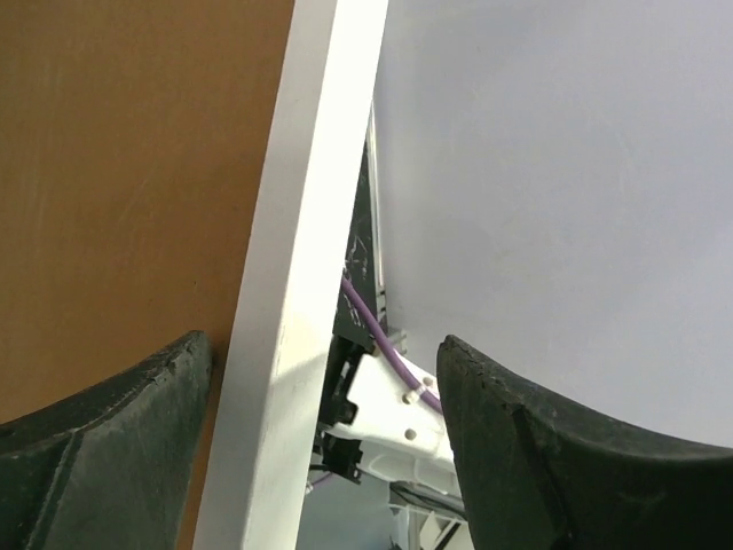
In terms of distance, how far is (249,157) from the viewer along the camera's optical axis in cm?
15.8

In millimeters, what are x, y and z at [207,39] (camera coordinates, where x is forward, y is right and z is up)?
(177, -58, 86)

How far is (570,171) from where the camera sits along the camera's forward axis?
0.685 meters

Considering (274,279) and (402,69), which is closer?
(274,279)

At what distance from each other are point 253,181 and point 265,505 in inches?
3.77

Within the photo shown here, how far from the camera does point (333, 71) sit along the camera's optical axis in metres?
0.142

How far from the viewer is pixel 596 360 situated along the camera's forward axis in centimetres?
72.5

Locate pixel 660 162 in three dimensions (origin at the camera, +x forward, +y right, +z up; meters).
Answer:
(0.629, 0.358, 0.138)

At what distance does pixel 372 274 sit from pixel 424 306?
11.8cm

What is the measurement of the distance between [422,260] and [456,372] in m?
0.721

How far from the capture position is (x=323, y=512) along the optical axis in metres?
0.740

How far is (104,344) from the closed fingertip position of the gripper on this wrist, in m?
0.087

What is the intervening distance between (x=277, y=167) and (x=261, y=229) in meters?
0.018

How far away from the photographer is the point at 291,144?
14.0cm

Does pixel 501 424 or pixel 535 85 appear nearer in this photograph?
pixel 501 424

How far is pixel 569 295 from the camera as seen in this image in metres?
0.723

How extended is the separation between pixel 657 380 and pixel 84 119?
2.408 ft

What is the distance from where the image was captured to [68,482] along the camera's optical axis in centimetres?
6.4

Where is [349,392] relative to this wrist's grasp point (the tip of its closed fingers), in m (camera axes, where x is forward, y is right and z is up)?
(0.159, 0.003, -0.054)

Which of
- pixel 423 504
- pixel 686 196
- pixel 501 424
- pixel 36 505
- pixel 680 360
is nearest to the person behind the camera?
pixel 36 505

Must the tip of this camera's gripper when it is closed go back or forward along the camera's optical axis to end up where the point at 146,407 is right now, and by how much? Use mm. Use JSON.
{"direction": "back", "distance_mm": 56}

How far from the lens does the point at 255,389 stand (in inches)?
5.24

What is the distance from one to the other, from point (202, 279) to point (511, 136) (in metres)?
0.647

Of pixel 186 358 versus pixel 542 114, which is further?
pixel 542 114

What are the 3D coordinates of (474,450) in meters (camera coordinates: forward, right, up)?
(0.111, 0.024, -0.039)

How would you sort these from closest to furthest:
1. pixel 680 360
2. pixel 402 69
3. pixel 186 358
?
pixel 186 358 < pixel 680 360 < pixel 402 69

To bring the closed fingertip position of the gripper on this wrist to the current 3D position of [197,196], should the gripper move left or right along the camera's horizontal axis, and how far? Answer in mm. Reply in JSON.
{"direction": "left", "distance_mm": 45}
